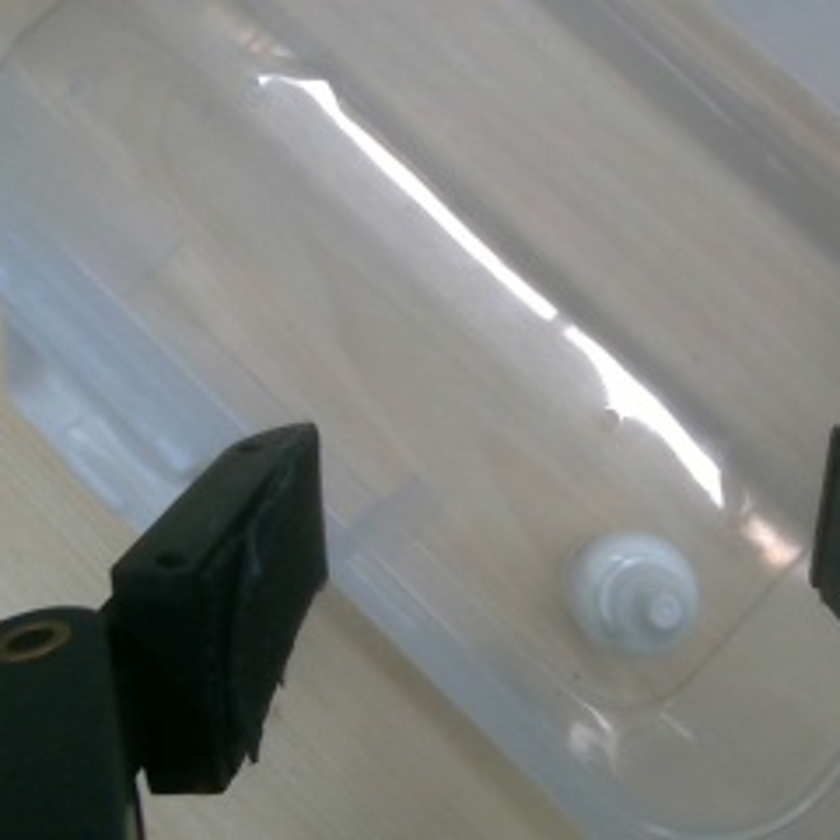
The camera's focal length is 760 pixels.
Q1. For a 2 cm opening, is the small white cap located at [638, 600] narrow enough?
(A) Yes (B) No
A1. (B)

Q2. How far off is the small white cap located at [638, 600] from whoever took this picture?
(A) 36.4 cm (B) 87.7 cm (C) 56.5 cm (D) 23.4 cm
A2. (D)

